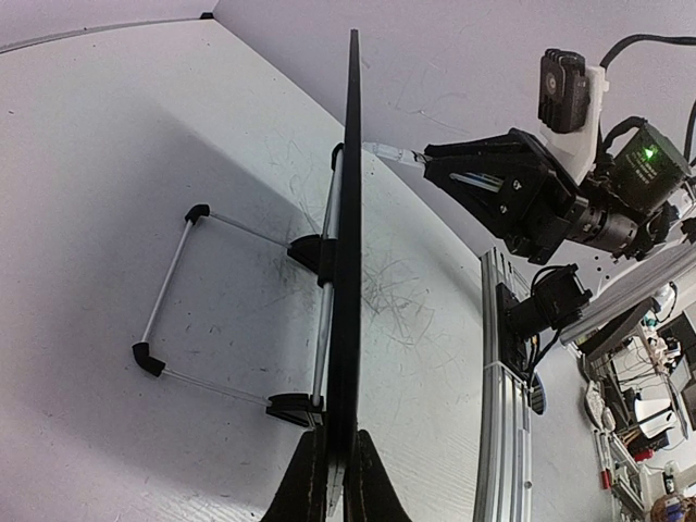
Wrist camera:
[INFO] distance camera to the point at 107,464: 162 mm
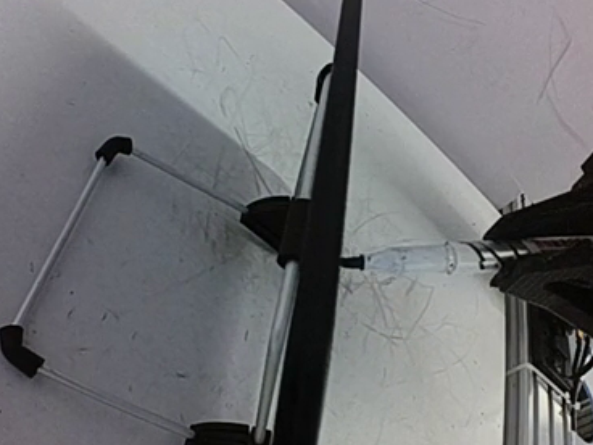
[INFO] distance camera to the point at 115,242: 296 mm
